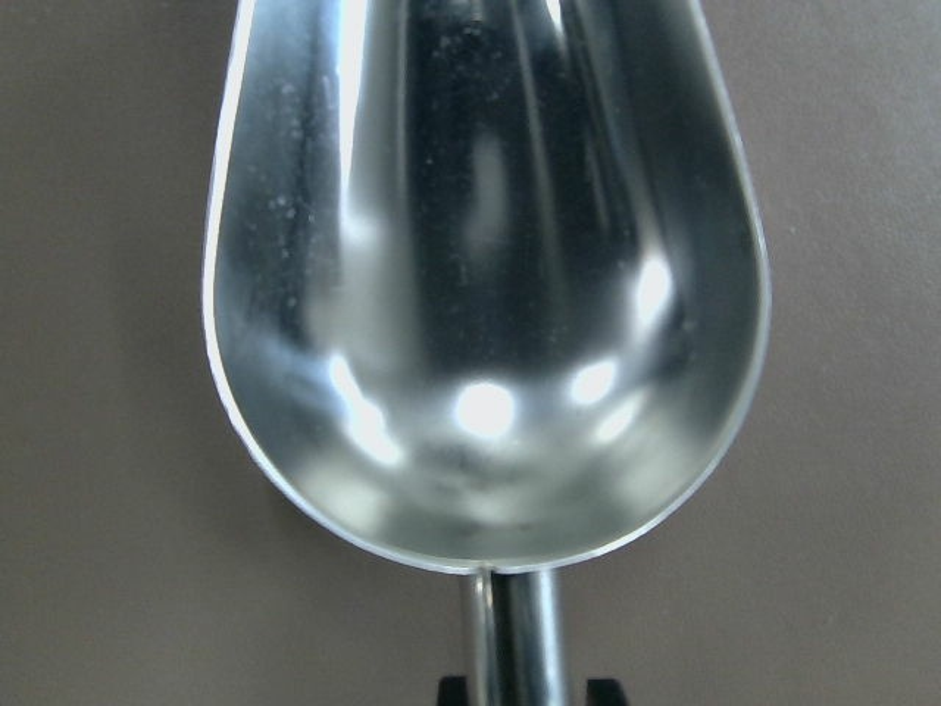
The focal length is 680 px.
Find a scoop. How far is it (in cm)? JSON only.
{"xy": [488, 297], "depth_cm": 14.8}
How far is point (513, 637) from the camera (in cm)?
13.1
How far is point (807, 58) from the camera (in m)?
0.156
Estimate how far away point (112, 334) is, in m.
0.159
